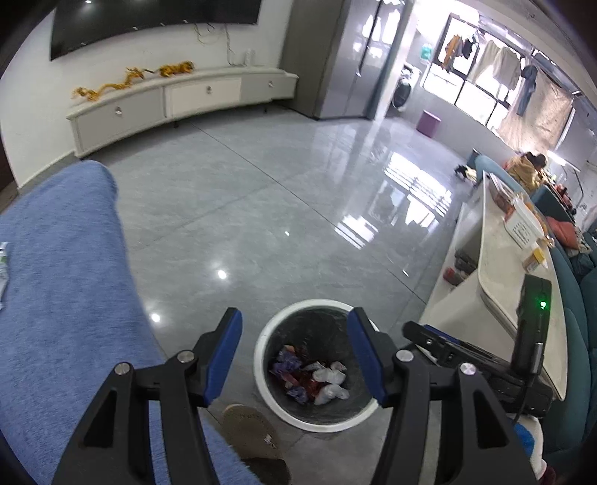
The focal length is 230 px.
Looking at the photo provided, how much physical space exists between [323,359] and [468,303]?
1.213 ft

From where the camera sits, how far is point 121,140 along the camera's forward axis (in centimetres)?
114.0

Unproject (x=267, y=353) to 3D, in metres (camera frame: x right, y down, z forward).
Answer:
(-0.050, 0.186, 0.386)

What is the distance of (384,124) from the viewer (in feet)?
7.888

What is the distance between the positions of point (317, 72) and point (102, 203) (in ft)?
6.416

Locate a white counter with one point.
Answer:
[511,284]

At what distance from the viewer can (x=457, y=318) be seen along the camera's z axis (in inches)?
16.80

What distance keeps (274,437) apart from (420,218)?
125.0cm

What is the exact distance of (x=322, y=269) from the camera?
2.636 ft

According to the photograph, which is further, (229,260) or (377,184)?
(377,184)

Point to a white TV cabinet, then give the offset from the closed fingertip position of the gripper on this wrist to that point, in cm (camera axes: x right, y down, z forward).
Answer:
(168, 101), offset (-79.9, -98.0, 91.8)

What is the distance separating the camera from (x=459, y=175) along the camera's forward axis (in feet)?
6.434

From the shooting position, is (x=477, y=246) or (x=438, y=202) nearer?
(x=477, y=246)

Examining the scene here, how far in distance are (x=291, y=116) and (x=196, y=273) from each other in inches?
65.73

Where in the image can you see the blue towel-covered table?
(56, 299)

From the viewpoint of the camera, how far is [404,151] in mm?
1887

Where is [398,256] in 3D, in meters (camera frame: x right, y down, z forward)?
(0.449, 0.024, 0.926)

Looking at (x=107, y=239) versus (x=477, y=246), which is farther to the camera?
(x=477, y=246)

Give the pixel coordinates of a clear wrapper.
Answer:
(3, 261)

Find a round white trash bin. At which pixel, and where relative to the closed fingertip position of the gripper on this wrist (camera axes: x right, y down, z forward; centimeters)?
(261, 377), offset (-5.2, 16.1, 18.5)

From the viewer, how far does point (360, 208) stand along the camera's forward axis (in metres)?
1.082

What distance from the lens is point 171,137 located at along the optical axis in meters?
1.223

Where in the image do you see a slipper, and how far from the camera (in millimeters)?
[250, 429], 404 millimeters
